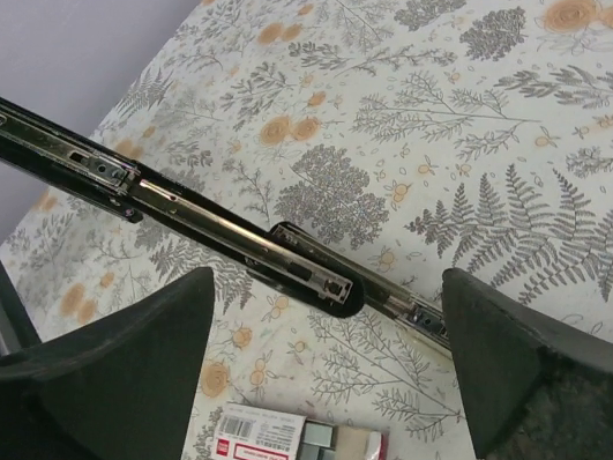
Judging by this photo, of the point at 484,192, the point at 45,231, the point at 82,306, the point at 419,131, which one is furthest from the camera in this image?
the point at 45,231

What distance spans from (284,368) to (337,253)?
0.311 ft

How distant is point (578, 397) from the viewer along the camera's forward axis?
0.217 feet

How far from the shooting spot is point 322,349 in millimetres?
330

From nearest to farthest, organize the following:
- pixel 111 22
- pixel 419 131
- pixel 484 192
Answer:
pixel 484 192 → pixel 419 131 → pixel 111 22

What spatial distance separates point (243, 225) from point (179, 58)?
53.5cm

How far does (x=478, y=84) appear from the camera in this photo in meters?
0.369

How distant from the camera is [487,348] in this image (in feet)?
0.345

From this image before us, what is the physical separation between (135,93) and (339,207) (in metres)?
0.480

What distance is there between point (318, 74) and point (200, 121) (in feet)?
0.555

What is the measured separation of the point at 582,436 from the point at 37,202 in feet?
2.577

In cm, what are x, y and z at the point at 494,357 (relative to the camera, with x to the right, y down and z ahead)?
(4.3, 2.9, 10.1)

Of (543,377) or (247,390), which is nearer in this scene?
(543,377)

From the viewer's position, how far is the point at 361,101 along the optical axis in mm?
433

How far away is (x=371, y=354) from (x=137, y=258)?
0.303m

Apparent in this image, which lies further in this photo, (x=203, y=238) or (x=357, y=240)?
(x=357, y=240)

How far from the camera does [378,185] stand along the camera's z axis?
375 millimetres

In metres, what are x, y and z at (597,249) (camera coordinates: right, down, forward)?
(0.176, 0.012, 0.263)

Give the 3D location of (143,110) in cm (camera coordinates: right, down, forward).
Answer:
(-23.7, -17.5, 66.7)

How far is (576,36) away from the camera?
1.115 ft

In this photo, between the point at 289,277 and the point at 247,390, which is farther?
the point at 247,390

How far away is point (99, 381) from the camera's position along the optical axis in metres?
0.079

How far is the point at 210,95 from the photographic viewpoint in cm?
58.7
